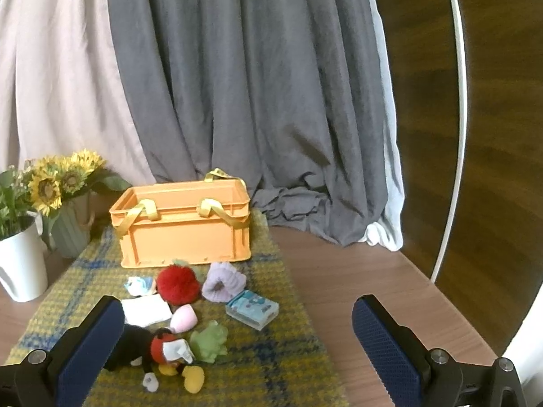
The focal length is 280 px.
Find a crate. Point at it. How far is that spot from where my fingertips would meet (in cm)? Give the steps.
Where the fingertips would meet: pixel (240, 291), depth: about 12.9 cm
Crate: pixel (184, 228), depth: about 56.2 cm
Ahead = object depth - fingertip depth = 56.2 - 12.9 = 43.3 cm
Right of the fingertips: about -11.0 cm
Down from the fingertips: about -1.0 cm
Straight-line distance = sqrt(ahead^2 + right^2 + down^2) = sqrt(43.3^2 + (-11.0)^2 + (-1.0)^2) = 44.7 cm
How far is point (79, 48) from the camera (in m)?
0.558
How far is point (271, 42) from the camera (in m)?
0.589
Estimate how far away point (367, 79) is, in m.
0.518
